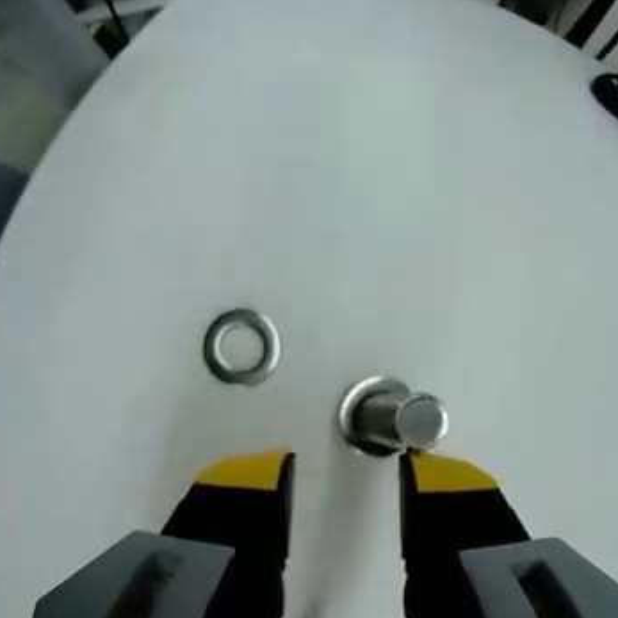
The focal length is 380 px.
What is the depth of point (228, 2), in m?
0.25
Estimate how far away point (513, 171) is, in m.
0.22
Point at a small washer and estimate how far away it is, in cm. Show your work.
Position in the image: (243, 317)
Edges: (203, 347), (280, 347)
Size in pixels = 280 − 203 = 77 px
True size ≈ 3.6 cm
Distance from the camera = focal length × true size / size in pixels = 380 × 3.6 / 77 = 17.8 cm
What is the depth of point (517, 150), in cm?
23.1
